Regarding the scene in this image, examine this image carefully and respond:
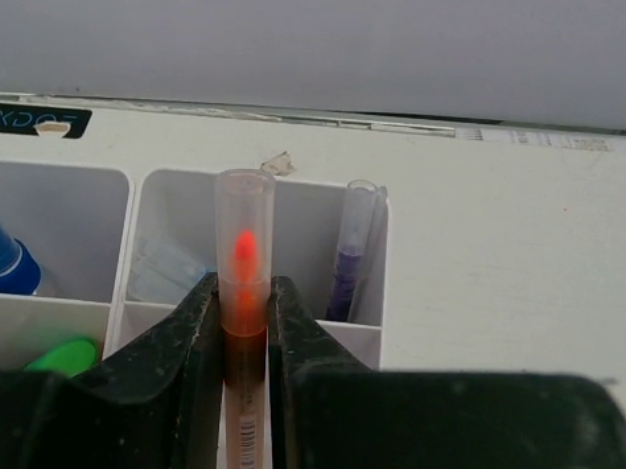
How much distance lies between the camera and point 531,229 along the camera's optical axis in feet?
1.238

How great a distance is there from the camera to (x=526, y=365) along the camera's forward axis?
312 millimetres

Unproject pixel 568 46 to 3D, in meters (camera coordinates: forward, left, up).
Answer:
(0.415, -0.197, 0.145)

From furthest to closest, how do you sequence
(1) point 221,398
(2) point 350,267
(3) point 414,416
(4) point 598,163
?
1. (4) point 598,163
2. (2) point 350,267
3. (1) point 221,398
4. (3) point 414,416

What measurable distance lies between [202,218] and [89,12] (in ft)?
0.894

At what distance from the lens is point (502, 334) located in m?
0.323

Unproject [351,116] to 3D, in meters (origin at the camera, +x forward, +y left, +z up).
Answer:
(0.452, -0.033, 0.102)

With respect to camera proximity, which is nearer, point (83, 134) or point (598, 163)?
point (83, 134)

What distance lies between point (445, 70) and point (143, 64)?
0.821ft

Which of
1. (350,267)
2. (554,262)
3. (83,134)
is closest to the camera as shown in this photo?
(350,267)

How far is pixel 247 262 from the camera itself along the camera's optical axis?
0.116 m

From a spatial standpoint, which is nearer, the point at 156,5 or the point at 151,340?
the point at 151,340

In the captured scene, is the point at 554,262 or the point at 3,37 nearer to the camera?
the point at 554,262

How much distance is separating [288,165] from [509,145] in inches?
7.09

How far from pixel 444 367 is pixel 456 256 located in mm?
82

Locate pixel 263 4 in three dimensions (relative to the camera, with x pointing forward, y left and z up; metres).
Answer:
(0.383, 0.037, 0.172)

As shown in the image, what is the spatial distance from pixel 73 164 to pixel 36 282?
0.169 feet

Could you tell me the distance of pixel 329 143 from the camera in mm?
409

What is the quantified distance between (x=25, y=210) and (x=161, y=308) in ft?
0.232

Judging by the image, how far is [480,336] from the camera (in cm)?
32.0

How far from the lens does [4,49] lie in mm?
402

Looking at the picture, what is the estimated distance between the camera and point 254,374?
12.8cm

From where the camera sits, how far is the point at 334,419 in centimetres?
3.3
